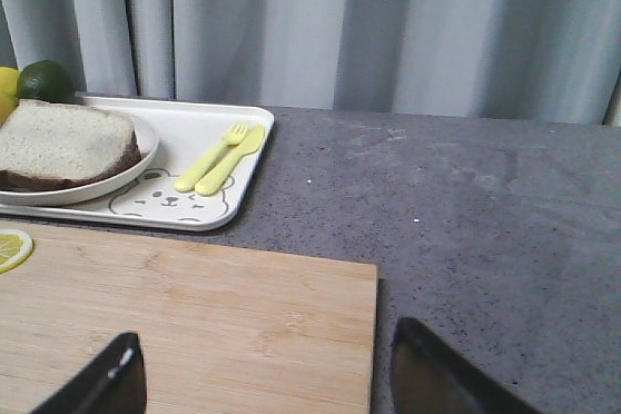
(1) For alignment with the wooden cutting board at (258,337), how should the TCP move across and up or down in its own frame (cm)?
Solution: Left: 0.6 cm; down: 12.8 cm
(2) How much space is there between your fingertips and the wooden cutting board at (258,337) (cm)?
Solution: About 24.4 cm
